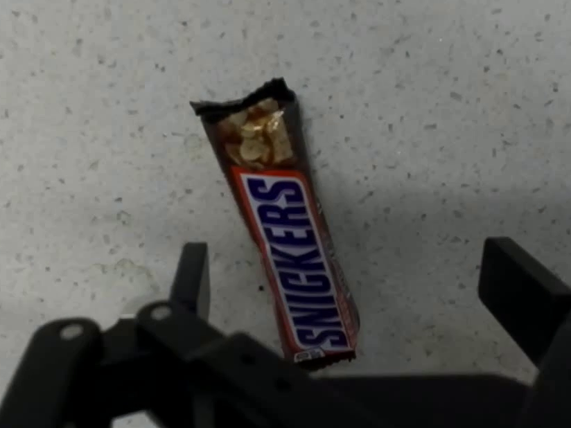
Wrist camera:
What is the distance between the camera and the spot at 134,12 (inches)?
I'd say 7.0 inches.
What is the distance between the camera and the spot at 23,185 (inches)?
I'd say 7.8 inches.
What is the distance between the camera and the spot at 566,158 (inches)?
I'd say 8.1 inches.
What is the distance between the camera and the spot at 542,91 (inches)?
I'd say 7.7 inches.
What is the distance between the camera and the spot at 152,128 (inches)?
I'd say 7.6 inches.
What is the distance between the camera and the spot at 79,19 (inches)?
I'd say 7.0 inches.
